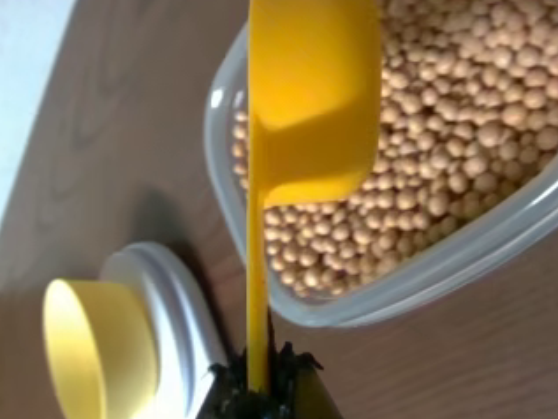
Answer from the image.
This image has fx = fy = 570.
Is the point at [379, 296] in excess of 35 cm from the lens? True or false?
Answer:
false
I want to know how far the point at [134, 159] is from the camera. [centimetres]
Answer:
47.7 cm
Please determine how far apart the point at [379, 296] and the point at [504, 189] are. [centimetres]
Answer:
5.1 cm
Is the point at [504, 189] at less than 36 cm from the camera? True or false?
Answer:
true
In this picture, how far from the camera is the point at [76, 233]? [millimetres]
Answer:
606 mm
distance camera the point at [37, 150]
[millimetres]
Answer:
683 mm
